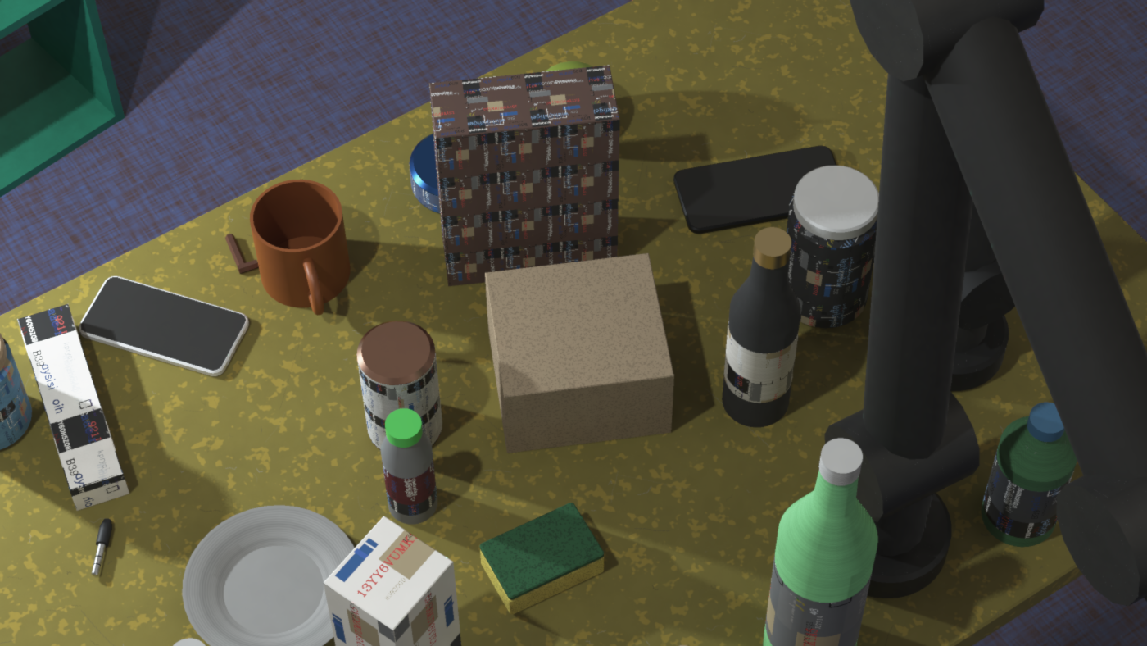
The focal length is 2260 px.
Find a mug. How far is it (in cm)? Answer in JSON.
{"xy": [299, 228], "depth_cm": 210.7}
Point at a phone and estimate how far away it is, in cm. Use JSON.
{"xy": [745, 188], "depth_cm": 214.3}
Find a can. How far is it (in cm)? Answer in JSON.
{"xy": [399, 377], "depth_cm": 188.3}
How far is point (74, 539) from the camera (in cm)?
193.5
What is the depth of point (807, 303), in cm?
203.0
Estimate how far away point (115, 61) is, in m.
3.13
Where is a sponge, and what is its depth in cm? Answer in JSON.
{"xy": [541, 557], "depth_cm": 188.5}
